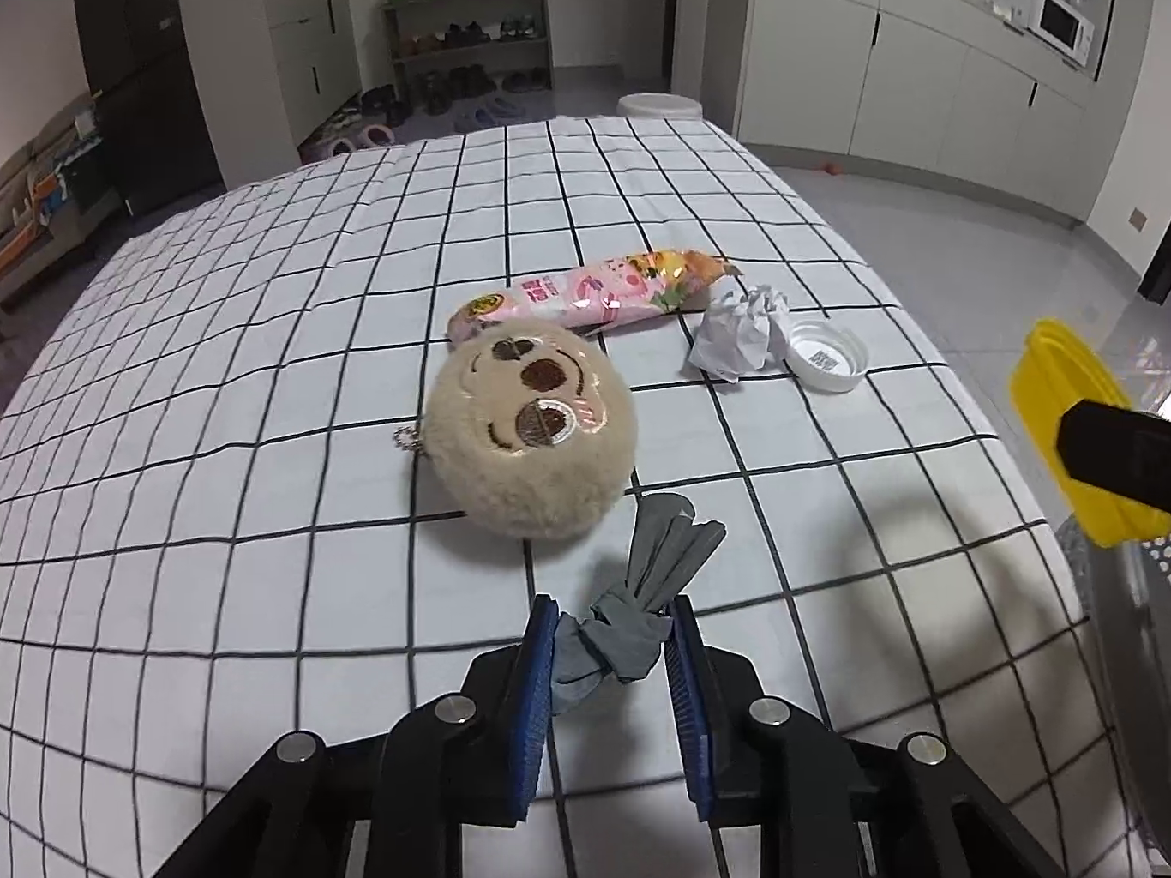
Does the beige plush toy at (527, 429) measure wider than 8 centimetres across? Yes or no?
no
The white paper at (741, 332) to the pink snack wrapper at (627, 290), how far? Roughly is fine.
About 0.06 metres, straight-line.
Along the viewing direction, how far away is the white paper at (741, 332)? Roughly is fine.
Looks like 0.19 metres.
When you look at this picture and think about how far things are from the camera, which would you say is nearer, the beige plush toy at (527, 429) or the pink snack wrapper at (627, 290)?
Pretty sure it's the beige plush toy.
